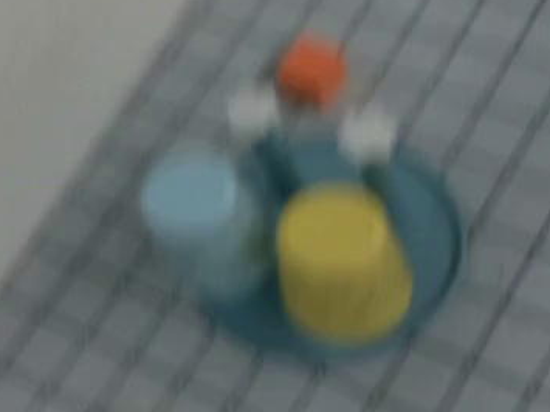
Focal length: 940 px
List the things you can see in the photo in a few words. Yellow cup-like object, light blue cup-like object, blue round plate, white-topped objects, orange object, grey checked cloth
does the cup @ <341, 262> sit further than 50 in away from the lens
Write 1 for yes and 0 for no. 0
Report the depth value at the spot at <103, 236>. Answer in inches. Number only. 32.6
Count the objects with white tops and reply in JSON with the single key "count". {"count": 2}
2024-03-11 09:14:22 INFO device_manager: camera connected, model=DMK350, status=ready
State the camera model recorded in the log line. The camera model in the log is DMK350.
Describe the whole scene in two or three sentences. A blurry view shows a round blue plate on a grey checked surface, with a yellow cup-like object and a light blue one on or beside it. Two objects with white tops and dark lower parts are behind them, and an orange object is beyond the plate. A plain pale area fills the upper left corner.
So is the spot at <474, 279> further from the camera than 66 in, would you say? Write 1 for yes and 0 for no. 0
